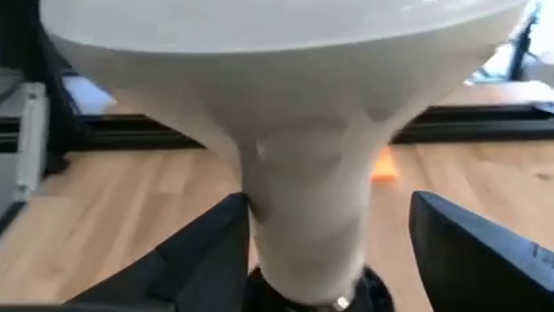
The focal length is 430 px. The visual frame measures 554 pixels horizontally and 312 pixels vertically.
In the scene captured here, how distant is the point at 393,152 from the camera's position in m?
0.57

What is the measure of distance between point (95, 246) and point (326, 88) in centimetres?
44.6

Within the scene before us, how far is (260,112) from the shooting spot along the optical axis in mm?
78

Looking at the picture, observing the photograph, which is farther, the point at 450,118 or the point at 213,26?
the point at 450,118

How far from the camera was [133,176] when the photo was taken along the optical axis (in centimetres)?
55.5

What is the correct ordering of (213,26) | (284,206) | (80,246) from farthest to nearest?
(80,246) > (284,206) > (213,26)

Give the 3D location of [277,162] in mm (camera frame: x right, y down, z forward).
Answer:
(0, 1, 91)

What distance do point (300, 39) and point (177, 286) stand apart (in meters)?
0.04

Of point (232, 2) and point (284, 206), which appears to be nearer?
point (232, 2)

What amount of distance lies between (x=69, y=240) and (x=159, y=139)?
0.603ft

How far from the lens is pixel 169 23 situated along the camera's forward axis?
0.07 m

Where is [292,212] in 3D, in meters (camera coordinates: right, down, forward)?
(0.004, 0.013, 0.103)

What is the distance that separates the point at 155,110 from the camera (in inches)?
3.34

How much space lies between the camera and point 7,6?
1.627 ft

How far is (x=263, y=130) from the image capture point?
0.08 metres

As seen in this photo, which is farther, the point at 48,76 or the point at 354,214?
the point at 48,76

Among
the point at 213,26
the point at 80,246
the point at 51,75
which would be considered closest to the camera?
the point at 213,26

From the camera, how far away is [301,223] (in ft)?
0.34

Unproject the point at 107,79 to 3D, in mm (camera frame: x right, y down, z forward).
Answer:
(-32, -14, 81)

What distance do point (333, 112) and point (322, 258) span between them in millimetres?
49

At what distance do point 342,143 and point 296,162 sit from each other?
0.01 metres

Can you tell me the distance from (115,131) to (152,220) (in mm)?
193

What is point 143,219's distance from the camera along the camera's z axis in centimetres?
48.9
